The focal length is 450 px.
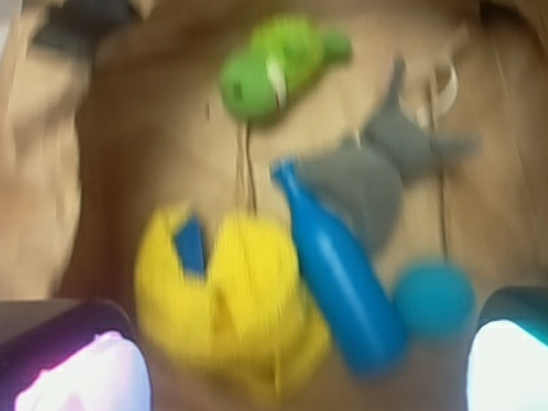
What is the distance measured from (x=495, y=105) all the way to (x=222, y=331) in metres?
0.196

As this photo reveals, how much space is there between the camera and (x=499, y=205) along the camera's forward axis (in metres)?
0.249

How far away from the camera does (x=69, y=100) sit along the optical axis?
0.522 feet

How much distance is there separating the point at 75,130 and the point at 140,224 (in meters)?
0.091

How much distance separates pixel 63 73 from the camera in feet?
0.501

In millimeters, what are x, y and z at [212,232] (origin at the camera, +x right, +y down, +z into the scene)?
(-33, 15, 248)

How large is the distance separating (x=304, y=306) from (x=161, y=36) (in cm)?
16.6

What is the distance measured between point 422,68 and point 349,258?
0.122 metres

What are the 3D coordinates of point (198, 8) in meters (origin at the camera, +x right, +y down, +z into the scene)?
(-0.042, -0.108, 0.241)

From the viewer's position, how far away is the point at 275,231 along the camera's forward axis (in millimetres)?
218

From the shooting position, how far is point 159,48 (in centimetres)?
25.5

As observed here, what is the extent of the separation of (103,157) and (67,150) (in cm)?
9.3

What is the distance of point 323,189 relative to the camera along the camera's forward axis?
0.226 m

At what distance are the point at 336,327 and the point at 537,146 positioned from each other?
0.499 feet

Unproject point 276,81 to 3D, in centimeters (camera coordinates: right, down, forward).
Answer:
(0.1, -6.2, 22.1)

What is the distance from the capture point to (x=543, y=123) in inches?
9.46

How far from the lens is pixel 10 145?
152 millimetres

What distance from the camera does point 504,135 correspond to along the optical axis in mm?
252
